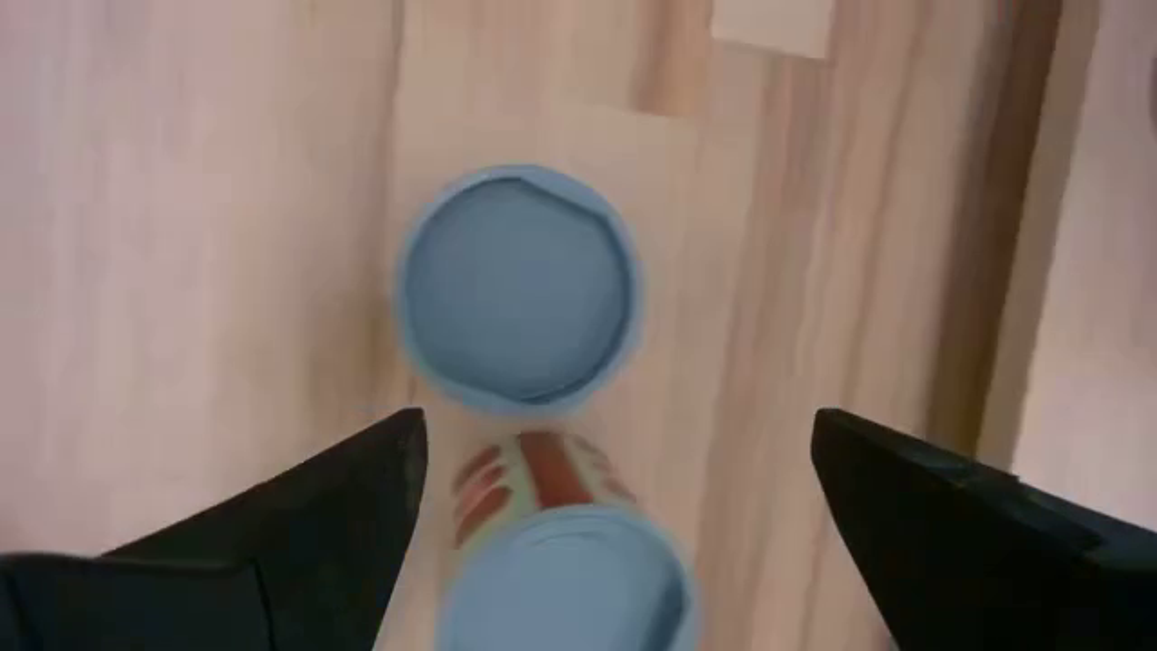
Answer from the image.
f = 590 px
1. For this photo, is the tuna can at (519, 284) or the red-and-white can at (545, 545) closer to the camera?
The nearer one is the red-and-white can.
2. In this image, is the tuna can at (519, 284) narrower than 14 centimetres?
Yes
